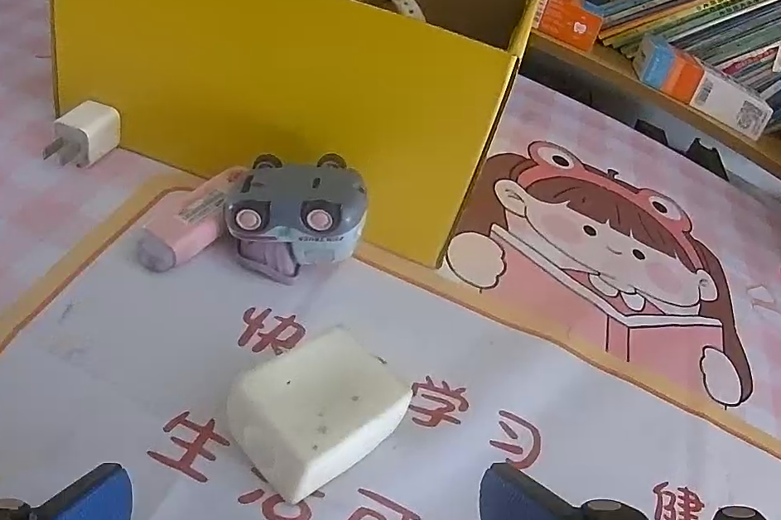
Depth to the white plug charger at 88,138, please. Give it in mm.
304
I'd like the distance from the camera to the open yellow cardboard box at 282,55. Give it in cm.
25.8
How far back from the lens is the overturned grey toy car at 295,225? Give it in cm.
25.5
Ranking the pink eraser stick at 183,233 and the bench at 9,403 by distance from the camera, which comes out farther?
pink eraser stick
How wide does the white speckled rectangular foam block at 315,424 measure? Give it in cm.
5.9
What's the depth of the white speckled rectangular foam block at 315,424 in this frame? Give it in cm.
20.0
